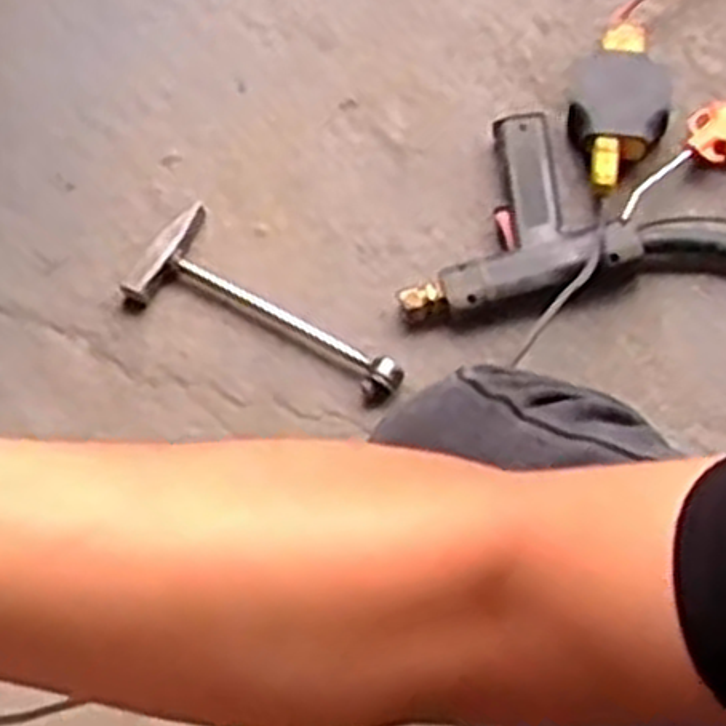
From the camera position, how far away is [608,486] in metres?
0.337

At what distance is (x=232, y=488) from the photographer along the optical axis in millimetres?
326

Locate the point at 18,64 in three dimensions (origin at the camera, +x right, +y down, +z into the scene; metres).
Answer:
(-0.314, -0.272, 1.097)

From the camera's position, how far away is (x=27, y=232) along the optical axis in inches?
40.96

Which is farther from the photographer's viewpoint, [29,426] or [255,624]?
[29,426]

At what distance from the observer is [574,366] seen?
37.74 inches

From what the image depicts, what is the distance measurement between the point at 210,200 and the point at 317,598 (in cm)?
76.5

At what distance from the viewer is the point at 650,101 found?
100.9 centimetres

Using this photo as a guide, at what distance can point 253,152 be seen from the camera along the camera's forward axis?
106.1 cm

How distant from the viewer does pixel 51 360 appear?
992mm

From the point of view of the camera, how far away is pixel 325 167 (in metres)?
1.054

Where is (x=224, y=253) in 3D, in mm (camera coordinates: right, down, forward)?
(-118, -94, 1024)

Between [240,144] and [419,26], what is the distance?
0.196m

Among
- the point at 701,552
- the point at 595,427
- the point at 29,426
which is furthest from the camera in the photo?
the point at 29,426

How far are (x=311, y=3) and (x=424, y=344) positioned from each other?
35.4 centimetres

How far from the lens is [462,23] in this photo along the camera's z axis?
107.3 cm

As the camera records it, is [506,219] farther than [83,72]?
No

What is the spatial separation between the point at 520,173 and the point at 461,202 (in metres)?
0.056

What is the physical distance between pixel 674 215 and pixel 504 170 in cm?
14.8

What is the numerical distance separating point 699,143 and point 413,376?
0.320 metres

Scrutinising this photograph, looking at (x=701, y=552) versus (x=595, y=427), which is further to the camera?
(x=595, y=427)

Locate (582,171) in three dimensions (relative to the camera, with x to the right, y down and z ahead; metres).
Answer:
(0.186, -0.162, 0.998)

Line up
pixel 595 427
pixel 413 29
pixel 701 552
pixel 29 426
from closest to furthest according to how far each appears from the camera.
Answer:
pixel 701 552 < pixel 595 427 < pixel 29 426 < pixel 413 29
